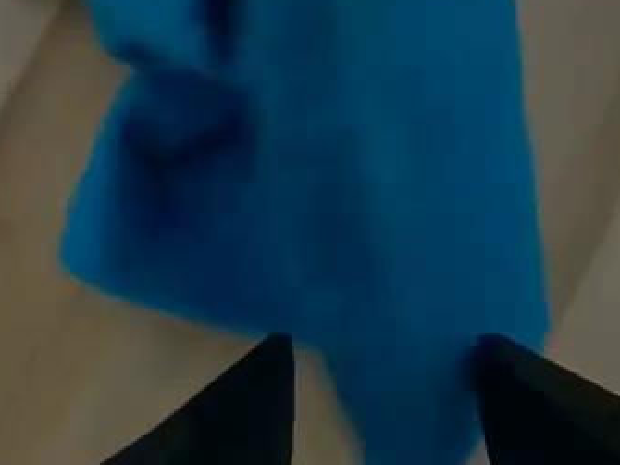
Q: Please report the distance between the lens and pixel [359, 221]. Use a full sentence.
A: Along the camera's viewing axis, pixel [359, 221] is 11.7 centimetres out.
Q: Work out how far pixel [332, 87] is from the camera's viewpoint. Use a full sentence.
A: The scene depth at pixel [332, 87] is 11.4 centimetres.
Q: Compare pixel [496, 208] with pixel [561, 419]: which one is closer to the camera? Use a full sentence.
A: Of pixel [496, 208] and pixel [561, 419], the one in front from the camera's view is pixel [561, 419].
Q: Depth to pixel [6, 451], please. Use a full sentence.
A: Pixel [6, 451] sits 13.9 centimetres from the camera.
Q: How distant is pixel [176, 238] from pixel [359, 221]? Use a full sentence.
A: Measured point to point, pixel [359, 221] and pixel [176, 238] are 4.2 centimetres apart.
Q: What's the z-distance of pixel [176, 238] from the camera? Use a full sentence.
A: In this image, the depth of pixel [176, 238] is roughly 13.2 centimetres.
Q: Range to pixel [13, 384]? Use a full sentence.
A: From the lens, pixel [13, 384] is about 14.0 centimetres away.
